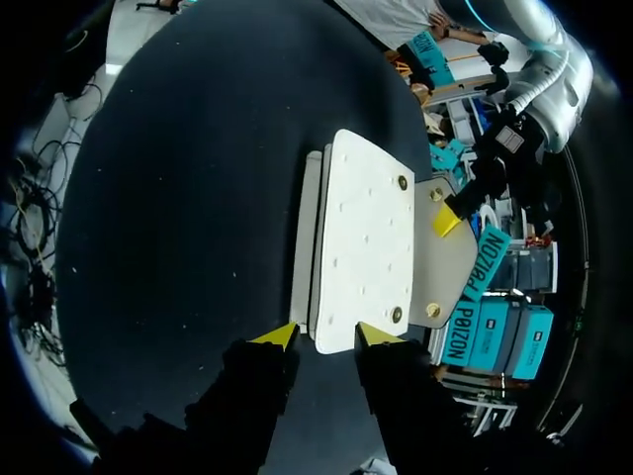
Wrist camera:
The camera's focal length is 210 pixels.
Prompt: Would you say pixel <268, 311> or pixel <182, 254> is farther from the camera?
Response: pixel <268, 311>

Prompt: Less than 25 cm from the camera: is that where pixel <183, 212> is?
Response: yes

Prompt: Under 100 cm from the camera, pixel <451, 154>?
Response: no

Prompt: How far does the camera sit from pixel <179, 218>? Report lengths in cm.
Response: 12.6 cm

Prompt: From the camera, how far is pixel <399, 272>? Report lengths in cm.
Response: 21.3 cm

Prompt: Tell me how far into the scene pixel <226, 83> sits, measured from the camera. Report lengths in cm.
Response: 13.9 cm

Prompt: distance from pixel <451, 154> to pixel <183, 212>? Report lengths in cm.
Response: 262.2 cm

